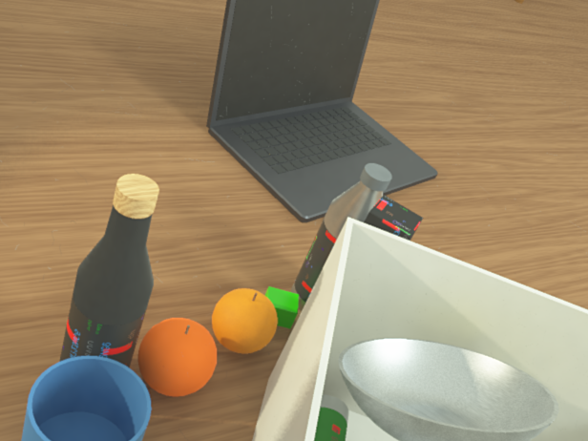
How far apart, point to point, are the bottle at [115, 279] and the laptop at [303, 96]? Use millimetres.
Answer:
approx 664 mm
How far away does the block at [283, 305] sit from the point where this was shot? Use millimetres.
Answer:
It's 755 mm away.
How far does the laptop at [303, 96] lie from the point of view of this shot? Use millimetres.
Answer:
The camera is 1124 mm from the laptop at [303, 96].
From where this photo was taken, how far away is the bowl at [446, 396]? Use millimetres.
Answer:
Looks like 554 mm.
